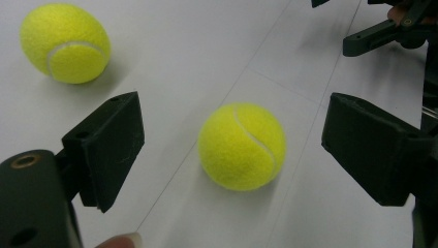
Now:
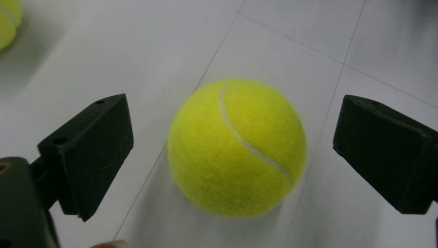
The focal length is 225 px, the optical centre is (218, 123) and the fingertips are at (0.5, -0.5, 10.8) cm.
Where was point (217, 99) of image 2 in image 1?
[232, 110]
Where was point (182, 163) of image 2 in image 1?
[208, 146]
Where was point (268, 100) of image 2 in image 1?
[262, 112]
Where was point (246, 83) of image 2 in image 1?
[249, 103]
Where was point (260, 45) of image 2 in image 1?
[260, 89]
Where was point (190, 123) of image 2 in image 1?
[215, 122]
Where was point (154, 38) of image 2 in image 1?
[187, 79]
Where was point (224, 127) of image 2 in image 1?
[235, 124]
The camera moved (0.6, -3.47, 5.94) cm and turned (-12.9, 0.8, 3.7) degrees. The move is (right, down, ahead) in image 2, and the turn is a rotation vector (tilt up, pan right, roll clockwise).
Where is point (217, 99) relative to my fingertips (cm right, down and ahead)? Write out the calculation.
Match in image 1: (232, 110)
Lens distortion: small
With the camera's turn undone = (232, 110) rotated by (12.9, -0.8, -3.7) degrees = (227, 57)
Disparity in y = 57 - 99 = -42 px
Pixels from centre = 57 - 123 = -66 px
Depth = (focal length * move down - pixels from centre * move ahead) / disparity = (225 * (-3.47) - (-66) * 5.94) / (-42) = (-780.75 - (-392.04)) / (-42) = -388.71 / (-42) = 9.3 cm
Right of the camera = (x - centre x) * depth / focal length = (217 - 218) * 9.3 / 225 = 0.0 cm
Down from the camera = (y - centre y) * depth / focal length = (99 - 123) * 9.3 / 225 = -1.0 cm
From the fingertips = (right, down, depth) - fingertips = (0.0, -1.0, 9.3) - (0.5, -0.5, 10.8) = (-0.5, -0.5, -1.5) cm
Would closing now pinch that exact spot? yes
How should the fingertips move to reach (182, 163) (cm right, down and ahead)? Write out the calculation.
Match in image 1: (208, 146)
Lens distortion: small
With the camera's turn undone = (208, 146) rotated by (12.9, -0.8, -3.7) degrees = (205, 96)
Disparity in y = 96 - 163 = -67 px
Pixels from centre = 96 - 123 = -27 px
Depth = (focal length * move down - pixels from centre * move ahead) / disparity = (225 * (-3.47) - (-27) * 5.94) / (-67) = (-780.75 - (-160.38)) / (-67) = -620.37 / (-67) = 9.3 cm
Right of the camera = (x - centre x) * depth / focal length = (182 - 218) * 9.3 / 225 = -1.5 cm
Down from the camera = (y - centre y) * depth / focal length = (163 - 123) * 9.3 / 225 = 1.7 cm
From the fingertips = (right, down, depth) - fingertips = (-1.5, 1.7, 9.3) - (0.5, -0.5, 10.8) = (-2.0, 2.2, -1.5) cm
Would closing now pinch that exact spot? maybe
